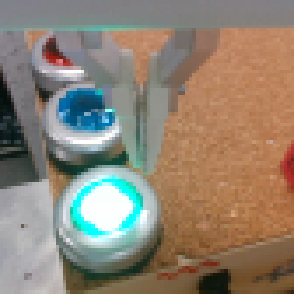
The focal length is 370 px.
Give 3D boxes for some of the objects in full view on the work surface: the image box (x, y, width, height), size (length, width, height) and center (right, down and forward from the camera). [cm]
silver round push light: [52, 164, 109, 109]; [6.5, 6.5, 4.2]; [-2.6, 5.1, 24.6] cm

